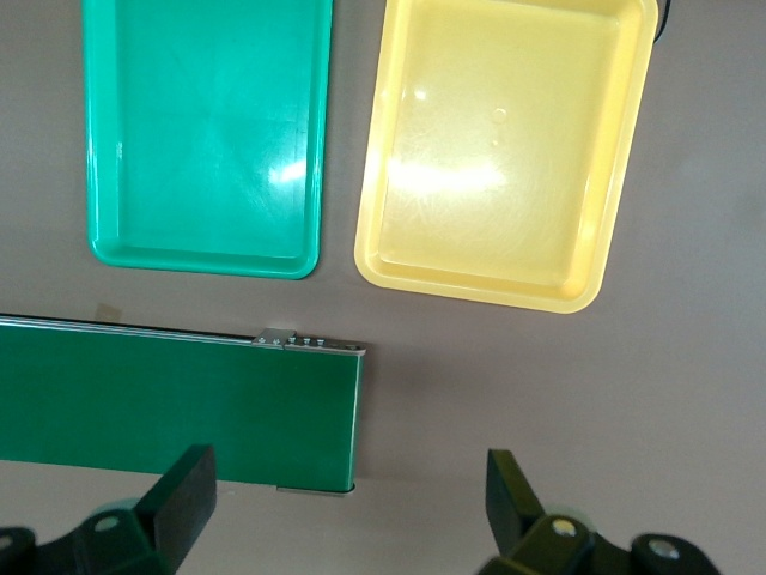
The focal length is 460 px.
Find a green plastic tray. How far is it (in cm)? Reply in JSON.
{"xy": [206, 92], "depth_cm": 49.7}
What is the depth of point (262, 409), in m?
0.476
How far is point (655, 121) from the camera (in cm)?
48.9
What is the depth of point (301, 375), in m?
0.470
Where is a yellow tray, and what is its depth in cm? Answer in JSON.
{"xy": [509, 98], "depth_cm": 48.9}
